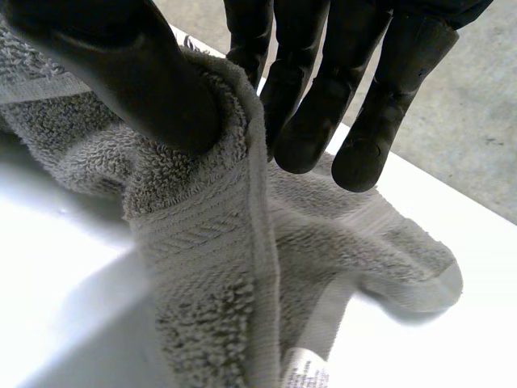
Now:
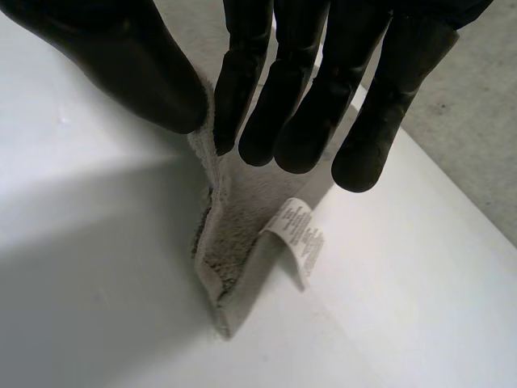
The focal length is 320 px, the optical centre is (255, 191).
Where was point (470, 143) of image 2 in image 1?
[417, 127]
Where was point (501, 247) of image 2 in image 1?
[474, 211]
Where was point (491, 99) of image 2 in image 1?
[421, 85]
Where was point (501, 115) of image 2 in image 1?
[434, 97]
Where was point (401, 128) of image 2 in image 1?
hidden
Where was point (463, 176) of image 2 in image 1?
[421, 158]
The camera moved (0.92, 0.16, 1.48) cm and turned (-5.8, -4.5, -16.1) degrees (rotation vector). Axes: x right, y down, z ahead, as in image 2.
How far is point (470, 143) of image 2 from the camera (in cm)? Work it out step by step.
Match in image 1: (417, 127)
Lens distortion: small
With the camera's turn undone = (417, 127) rotated by (5.8, 4.5, 16.1) degrees = (470, 144)
Parallax in y = 144 - 143 = 1 px, too small to triangulate
Depth ~ 57.3 cm
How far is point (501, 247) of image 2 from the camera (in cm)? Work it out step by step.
Match in image 1: (474, 211)
Lens distortion: small
With the camera's turn undone = (474, 211) rotated by (5.8, 4.5, 16.1) degrees = (499, 246)
Parallax in x = 499 - 501 = -2 px, too small to triangulate
Depth ~ 52.2 cm
